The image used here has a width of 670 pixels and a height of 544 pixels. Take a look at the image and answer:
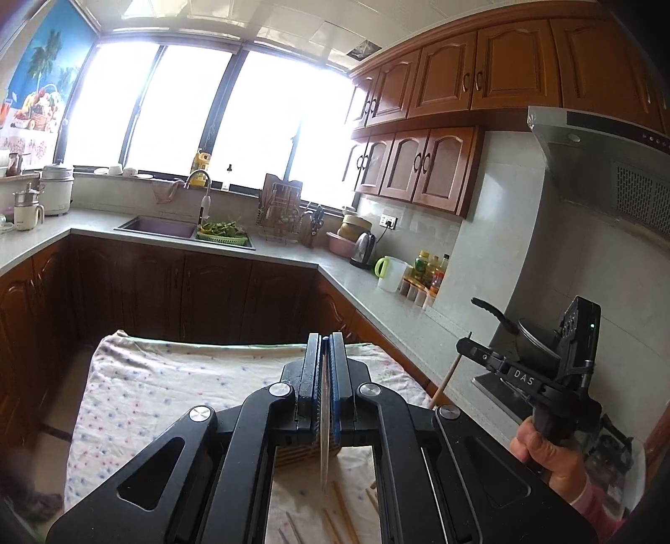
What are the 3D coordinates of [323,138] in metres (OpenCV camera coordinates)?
(0.011, -1.118, 1.921)

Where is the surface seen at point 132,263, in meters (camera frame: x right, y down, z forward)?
(-0.952, -0.054, 1.044)

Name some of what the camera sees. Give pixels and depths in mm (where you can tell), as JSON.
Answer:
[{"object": "stove", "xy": [505, 396], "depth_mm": 539}, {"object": "sink", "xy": [158, 228]}, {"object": "thin metal utensil", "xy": [324, 452]}]

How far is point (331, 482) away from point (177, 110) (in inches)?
87.12

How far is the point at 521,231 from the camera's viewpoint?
70.6 cm

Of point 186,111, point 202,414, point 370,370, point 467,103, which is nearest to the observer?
point 202,414

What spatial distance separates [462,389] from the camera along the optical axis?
0.571 metres

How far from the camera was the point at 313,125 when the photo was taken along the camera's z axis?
1851mm

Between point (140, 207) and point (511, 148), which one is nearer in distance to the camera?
point (511, 148)

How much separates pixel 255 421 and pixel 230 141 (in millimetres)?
2021

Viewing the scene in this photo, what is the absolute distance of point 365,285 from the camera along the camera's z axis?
1.287 m

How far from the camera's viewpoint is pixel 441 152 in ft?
3.389

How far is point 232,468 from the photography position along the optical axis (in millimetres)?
48

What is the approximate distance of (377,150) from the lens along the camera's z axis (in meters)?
1.514

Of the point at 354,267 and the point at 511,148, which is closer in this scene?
the point at 511,148

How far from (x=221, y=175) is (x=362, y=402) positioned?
77.18 inches

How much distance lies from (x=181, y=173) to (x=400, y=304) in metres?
1.721

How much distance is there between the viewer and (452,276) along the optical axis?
99.9cm
